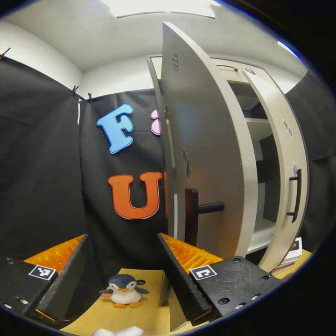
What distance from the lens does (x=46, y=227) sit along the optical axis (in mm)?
487

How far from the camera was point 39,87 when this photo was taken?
46.7 centimetres

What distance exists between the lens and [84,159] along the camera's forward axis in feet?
2.81

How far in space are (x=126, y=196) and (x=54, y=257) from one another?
841mm

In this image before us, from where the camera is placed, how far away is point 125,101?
0.96m

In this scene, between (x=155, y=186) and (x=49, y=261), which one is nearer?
(x=49, y=261)

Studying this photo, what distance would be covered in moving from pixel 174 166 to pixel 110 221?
732 millimetres

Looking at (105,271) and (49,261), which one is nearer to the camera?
(49,261)

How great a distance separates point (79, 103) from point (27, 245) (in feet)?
3.71

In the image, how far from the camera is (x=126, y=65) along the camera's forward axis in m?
1.42

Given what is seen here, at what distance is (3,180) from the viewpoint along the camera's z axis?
0.31 metres

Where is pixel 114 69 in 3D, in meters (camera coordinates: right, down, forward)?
(-0.551, -1.419, 1.412)

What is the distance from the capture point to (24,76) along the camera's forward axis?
0.34 m

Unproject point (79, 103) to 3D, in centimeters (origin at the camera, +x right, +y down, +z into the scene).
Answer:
(-63.4, -58.6, 89.7)

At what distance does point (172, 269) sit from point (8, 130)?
754 mm

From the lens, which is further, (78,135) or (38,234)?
(78,135)

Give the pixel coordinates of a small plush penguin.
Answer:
(123, 291)

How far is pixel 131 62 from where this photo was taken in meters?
1.43
